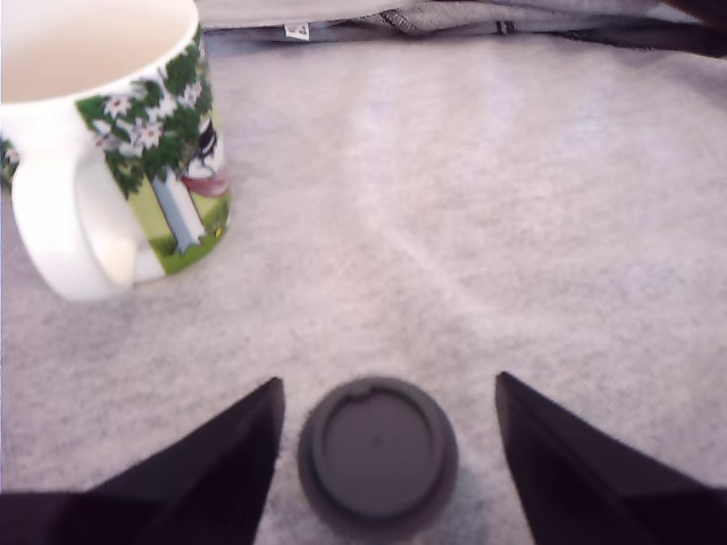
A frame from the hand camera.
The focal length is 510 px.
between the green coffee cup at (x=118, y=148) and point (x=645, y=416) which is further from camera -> Looks like point (x=645, y=416).
